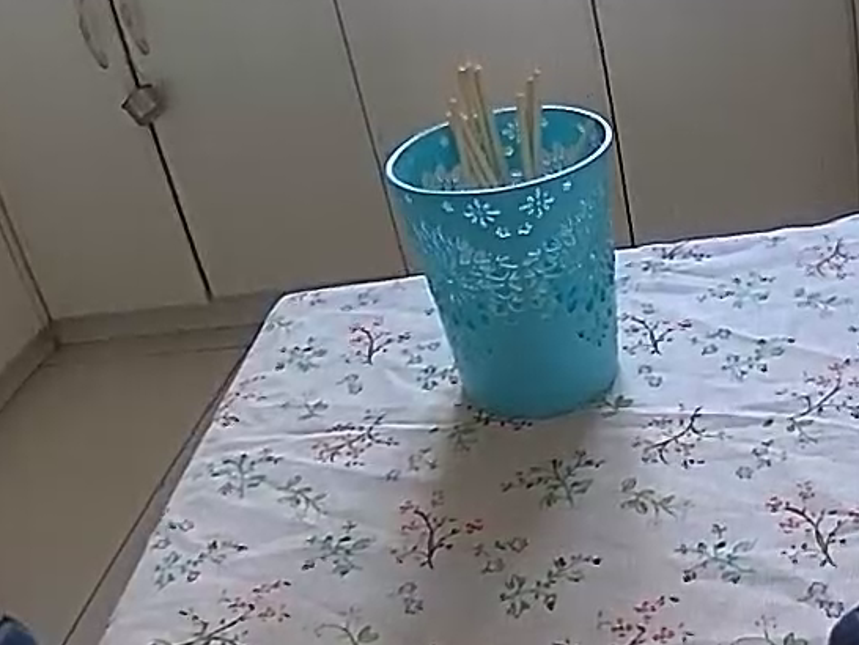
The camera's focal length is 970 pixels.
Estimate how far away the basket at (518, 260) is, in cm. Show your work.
Real size ≈ 10.6 cm
Edges: (428, 282), (613, 251)
Apparent size = sqrt((613 - 428)^2 + (282 - 251)^2) = 188 px
Depth = focal length * real size / apparent size = 970 * 10.6 / 188 = 54.7 cm
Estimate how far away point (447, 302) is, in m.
0.560
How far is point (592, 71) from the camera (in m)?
1.323
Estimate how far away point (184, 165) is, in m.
1.528
